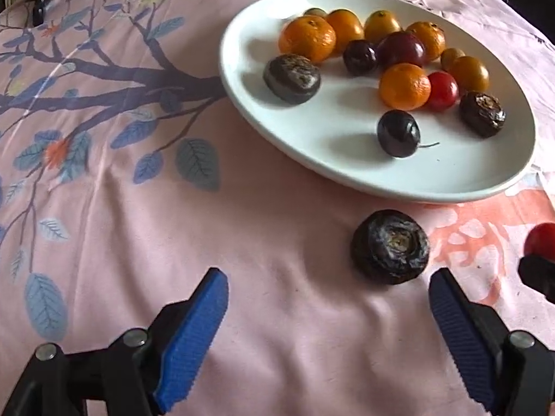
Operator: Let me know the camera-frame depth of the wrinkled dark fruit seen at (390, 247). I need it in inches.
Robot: ~6.4 inches
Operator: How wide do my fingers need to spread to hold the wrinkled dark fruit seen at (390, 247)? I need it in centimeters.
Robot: ~4.0 centimeters
